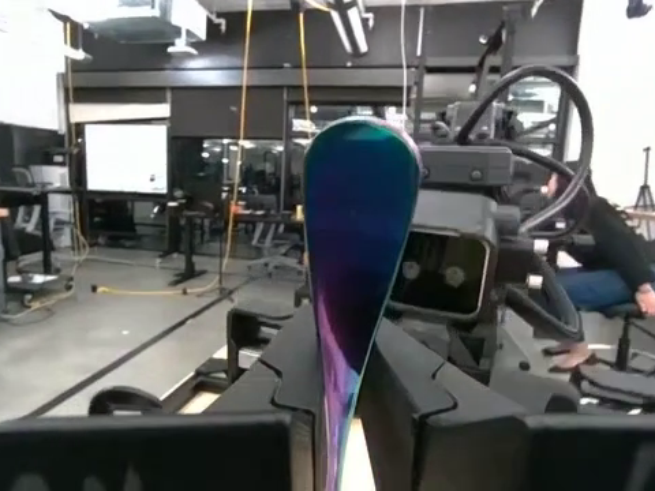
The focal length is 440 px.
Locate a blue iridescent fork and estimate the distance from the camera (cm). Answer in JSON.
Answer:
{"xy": [355, 205], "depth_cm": 6.5}

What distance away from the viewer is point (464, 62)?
4393 mm

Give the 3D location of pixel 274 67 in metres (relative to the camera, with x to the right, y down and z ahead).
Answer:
(-0.561, -1.880, 4.648)

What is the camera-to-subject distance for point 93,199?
4.97 m

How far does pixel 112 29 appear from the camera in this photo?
4356 millimetres

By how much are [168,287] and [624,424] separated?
4.41 metres

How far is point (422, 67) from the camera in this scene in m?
4.40

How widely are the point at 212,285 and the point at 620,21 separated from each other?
4.46m

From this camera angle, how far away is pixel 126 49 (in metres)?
4.67

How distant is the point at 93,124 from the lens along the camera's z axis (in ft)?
15.46

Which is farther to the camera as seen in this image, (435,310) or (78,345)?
(78,345)

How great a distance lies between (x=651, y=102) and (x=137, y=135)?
195.51 inches

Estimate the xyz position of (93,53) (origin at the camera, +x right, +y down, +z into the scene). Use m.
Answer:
(-2.575, -2.110, 4.679)

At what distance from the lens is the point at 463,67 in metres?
4.42

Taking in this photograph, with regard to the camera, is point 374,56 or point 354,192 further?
point 374,56

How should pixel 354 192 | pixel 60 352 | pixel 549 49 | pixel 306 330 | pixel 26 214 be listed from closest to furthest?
1. pixel 354 192
2. pixel 306 330
3. pixel 60 352
4. pixel 26 214
5. pixel 549 49

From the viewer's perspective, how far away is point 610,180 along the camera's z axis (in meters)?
4.26

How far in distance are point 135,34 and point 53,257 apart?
2442 mm
